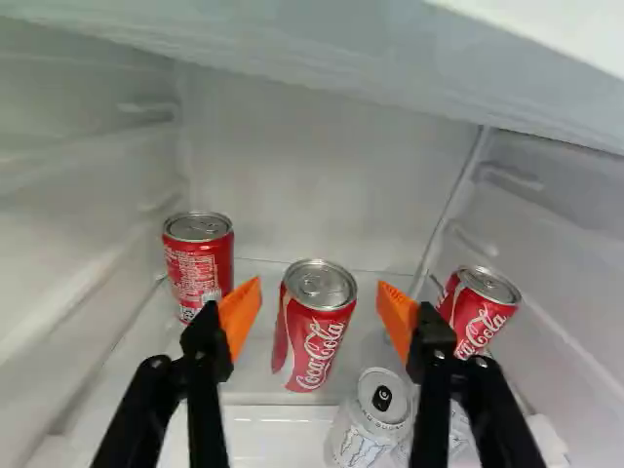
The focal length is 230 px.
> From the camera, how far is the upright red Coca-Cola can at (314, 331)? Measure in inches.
The camera is 6.2 inches from the upright red Coca-Cola can at (314, 331).
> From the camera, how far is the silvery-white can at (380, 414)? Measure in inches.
The camera is 8.3 inches from the silvery-white can at (380, 414).
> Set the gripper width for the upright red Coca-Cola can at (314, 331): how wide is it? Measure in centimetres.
5.3 centimetres or so.
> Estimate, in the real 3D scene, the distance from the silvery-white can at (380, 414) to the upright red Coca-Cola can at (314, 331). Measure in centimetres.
They're about 12.5 centimetres apart.
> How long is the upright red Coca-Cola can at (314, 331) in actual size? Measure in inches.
Roughly 4.4 inches.
